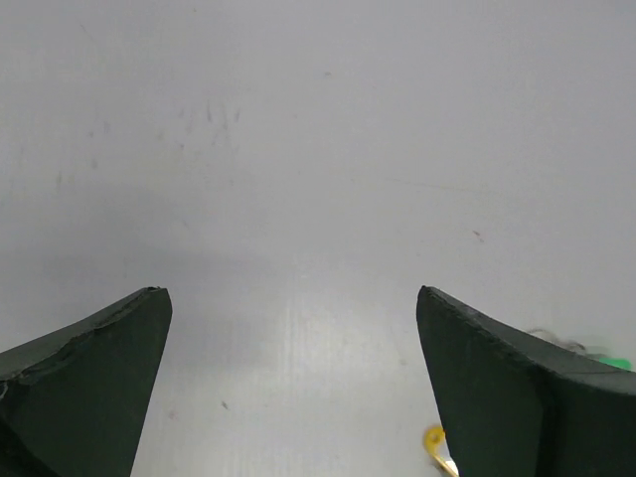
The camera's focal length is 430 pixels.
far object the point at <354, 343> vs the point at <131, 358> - the point at <354, 343>
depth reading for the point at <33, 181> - 27.4cm
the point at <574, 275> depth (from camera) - 38.2cm
